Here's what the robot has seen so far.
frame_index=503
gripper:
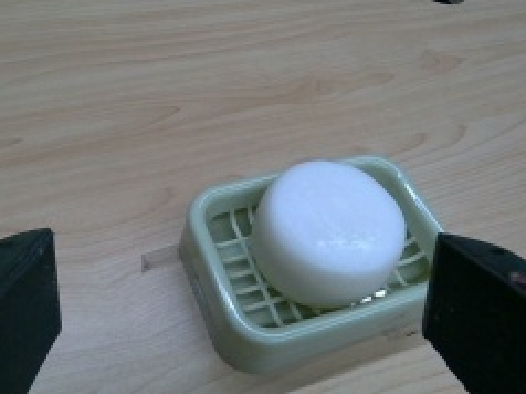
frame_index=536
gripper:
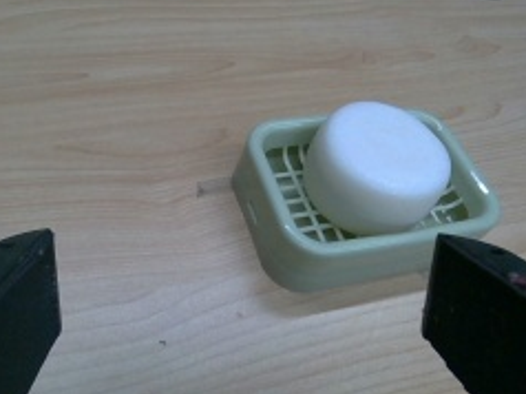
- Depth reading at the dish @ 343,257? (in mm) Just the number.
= 217
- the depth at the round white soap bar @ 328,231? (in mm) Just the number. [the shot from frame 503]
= 202
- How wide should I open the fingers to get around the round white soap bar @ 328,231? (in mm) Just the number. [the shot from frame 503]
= 63
